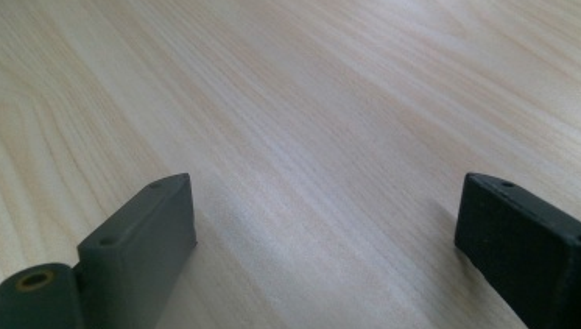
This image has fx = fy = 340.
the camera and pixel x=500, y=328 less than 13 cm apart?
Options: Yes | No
Yes
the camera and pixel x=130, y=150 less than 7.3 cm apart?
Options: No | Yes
No
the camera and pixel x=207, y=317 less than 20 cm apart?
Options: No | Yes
Yes
